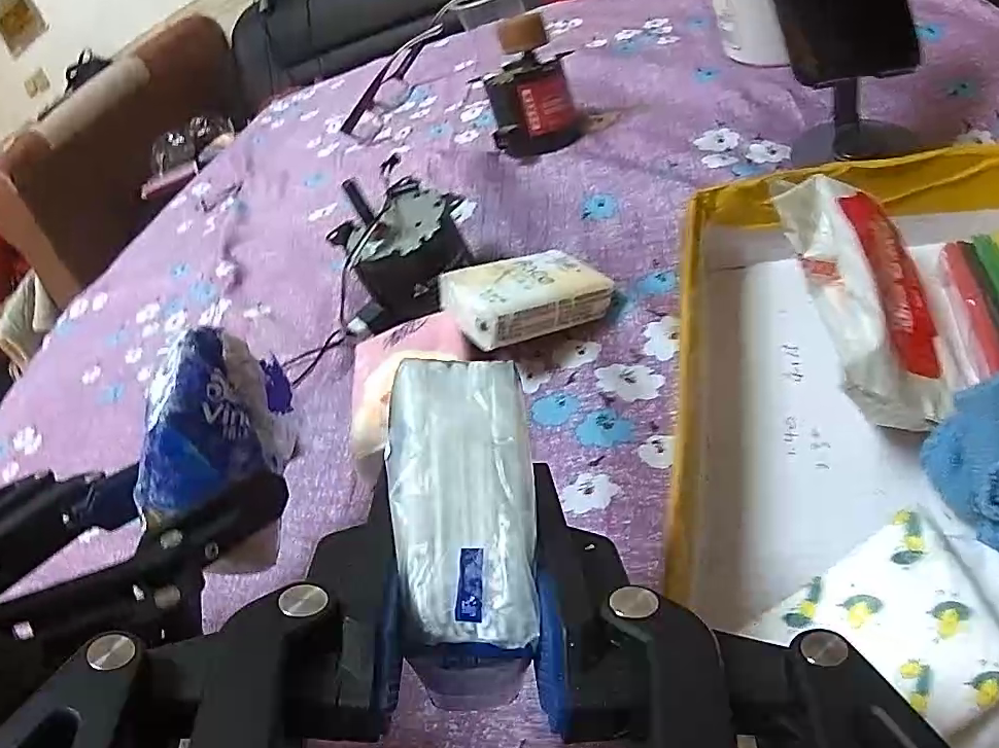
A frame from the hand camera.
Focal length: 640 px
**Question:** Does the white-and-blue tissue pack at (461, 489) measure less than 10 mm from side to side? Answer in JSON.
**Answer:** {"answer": false}

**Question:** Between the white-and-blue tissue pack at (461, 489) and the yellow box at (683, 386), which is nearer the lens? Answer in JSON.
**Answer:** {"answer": "white-and-blue tissue pack"}

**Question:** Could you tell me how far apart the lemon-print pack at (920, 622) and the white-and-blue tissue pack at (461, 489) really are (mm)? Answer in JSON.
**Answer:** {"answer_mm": 105}

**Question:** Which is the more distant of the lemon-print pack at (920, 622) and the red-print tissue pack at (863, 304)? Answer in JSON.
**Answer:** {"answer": "red-print tissue pack"}

